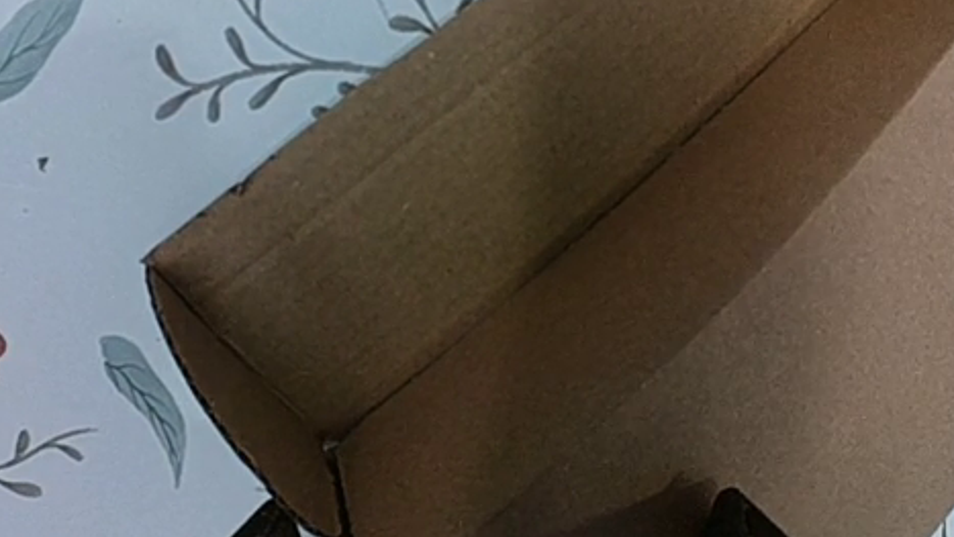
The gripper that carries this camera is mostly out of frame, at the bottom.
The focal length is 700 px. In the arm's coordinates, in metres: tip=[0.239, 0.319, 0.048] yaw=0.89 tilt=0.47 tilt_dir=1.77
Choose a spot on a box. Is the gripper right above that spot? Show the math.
Box: at (738, 203)
Where the gripper would land: (501, 532)
Error right in the image ≈ 0.043 m
Error up in the image ≈ 0.046 m
Image right, in the arm's axes = (cos(yaw), sin(yaw)) = (cos(0.89), sin(0.89)) = (0.629, 0.777)
Image up, in the arm's axes = (-sin(yaw), cos(yaw)) = (-0.777, 0.629)
Move = error right × image right + error up × image up = 0.043 × (0.629, 0.777) + 0.046 × (-0.777, 0.629) = (-0.009, 0.062) m
Goal = tip + move = (0.239, 0.319) + (-0.009, 0.062) = (0.230, 0.381) m
Distance to move = √((-0.009)² + 0.062²) = 0.063 m
Lined up (within 0.02 m)? 0.063 ≥ 0.02, so no
